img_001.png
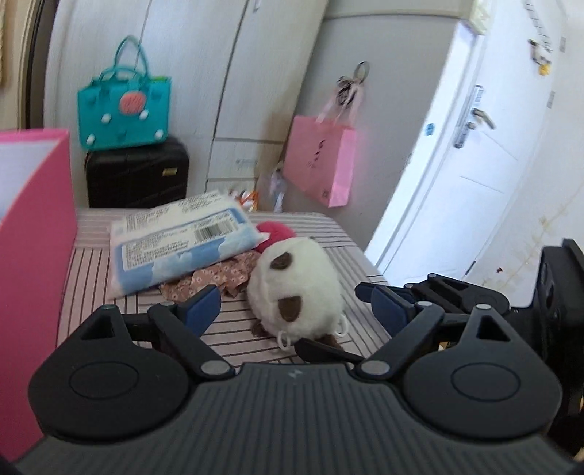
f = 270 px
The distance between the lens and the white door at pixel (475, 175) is 33.5 inches.
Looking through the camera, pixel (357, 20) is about 31.8 inches away.
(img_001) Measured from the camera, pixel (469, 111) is 25.6 inches away.
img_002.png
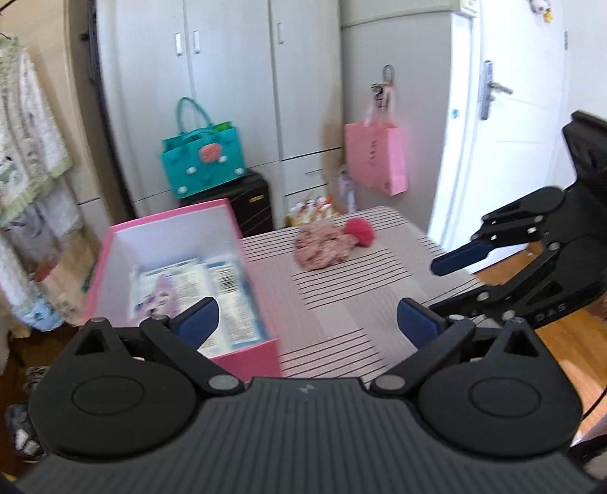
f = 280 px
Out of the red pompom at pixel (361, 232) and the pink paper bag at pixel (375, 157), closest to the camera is the red pompom.
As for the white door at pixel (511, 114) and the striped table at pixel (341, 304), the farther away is the white door.
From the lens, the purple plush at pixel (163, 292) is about 14.3 inches away.
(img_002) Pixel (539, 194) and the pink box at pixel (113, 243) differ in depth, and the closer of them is pixel (539, 194).
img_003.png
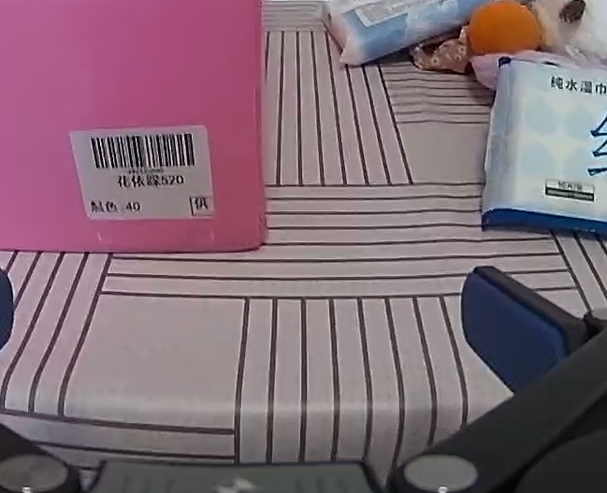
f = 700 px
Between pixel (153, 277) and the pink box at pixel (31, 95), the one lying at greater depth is pixel (153, 277).
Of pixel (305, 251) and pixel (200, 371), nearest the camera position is pixel (200, 371).
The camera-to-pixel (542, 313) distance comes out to 4.4 inches.
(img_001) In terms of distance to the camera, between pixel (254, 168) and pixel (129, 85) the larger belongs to pixel (254, 168).
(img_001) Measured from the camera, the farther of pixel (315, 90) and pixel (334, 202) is pixel (315, 90).
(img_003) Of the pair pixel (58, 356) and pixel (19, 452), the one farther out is pixel (58, 356).
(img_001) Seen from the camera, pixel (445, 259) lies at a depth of 44.2 inches.
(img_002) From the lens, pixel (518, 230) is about 6.9 inches away.
